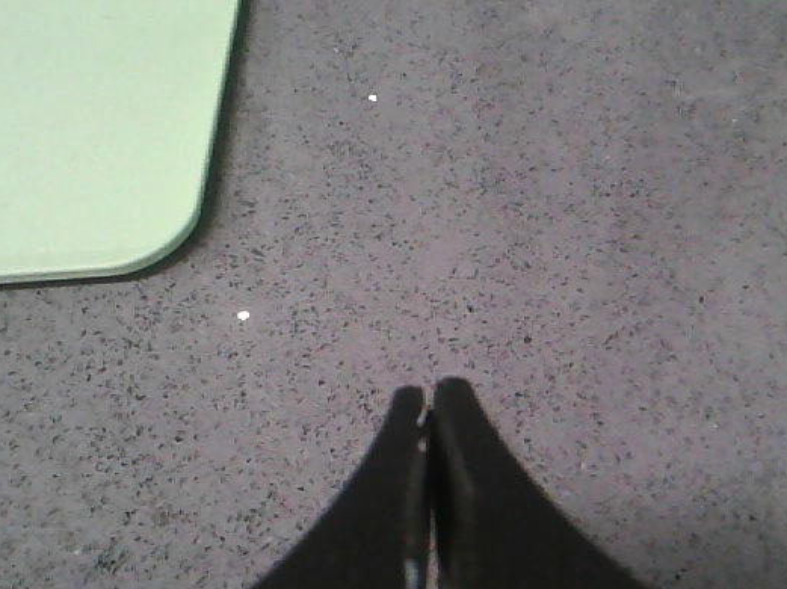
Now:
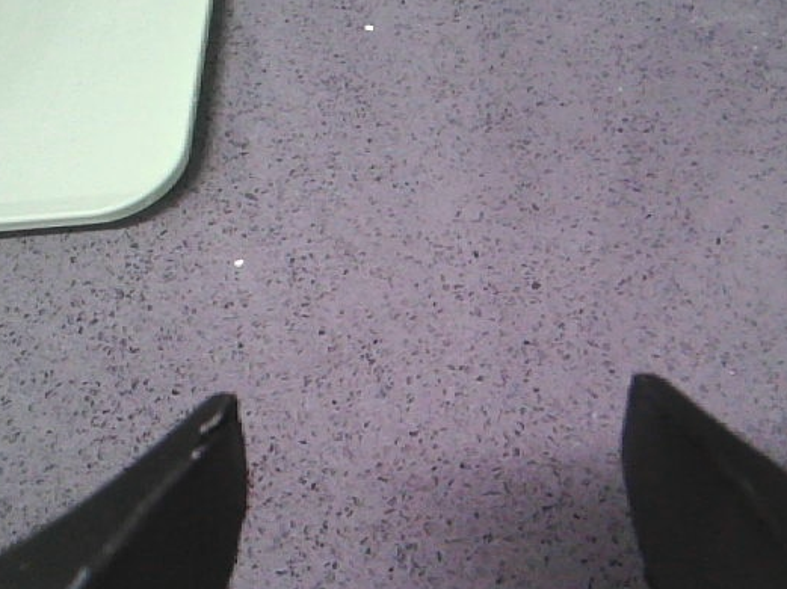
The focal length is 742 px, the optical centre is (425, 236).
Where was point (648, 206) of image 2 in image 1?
[634, 266]
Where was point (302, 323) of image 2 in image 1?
[303, 374]
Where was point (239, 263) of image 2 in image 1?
[244, 315]
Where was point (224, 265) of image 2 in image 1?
[229, 316]
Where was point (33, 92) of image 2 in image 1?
[54, 153]
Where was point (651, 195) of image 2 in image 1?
[637, 256]
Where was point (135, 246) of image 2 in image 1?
[144, 298]
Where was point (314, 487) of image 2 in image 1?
hidden
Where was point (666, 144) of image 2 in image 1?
[651, 208]
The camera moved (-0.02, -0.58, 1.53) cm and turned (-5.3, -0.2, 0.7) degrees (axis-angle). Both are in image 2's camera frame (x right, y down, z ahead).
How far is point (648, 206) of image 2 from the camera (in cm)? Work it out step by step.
Same point in image 1: (634, 266)
Lens distortion: small
With the camera's turn undone = (634, 266) rotated by (5.3, 0.2, -0.7) degrees = (637, 195)
Shift in x = 637 - 648 = -11 px
Pixels from centre = 637 - 425 = 212 px
Depth = (focal length * move right - pixels from centre * move ahead) / shift = (742 * (-0.02) - 212 * 1.53) / (-11) = (-14.84 - 324.36) / (-11) = -339.2 / (-11) = 30.8 cm
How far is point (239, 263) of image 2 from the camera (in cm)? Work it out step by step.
Same point in image 1: (244, 315)
Lens distortion: small
With the camera's turn undone = (244, 315) rotated by (5.3, 0.2, -0.7) degrees = (248, 248)
Shift in y = 248 - 263 = -15 px
Pixels from centre = 248 - 236 = 12 px
Depth = (focal length * move down - pixels from centre * move ahead) / shift = (742 * (-0.58) - 12 * 1.53) / (-15) = (-430.36 - 18.36) / (-15) = -448.72 / (-15) = 29.9 cm
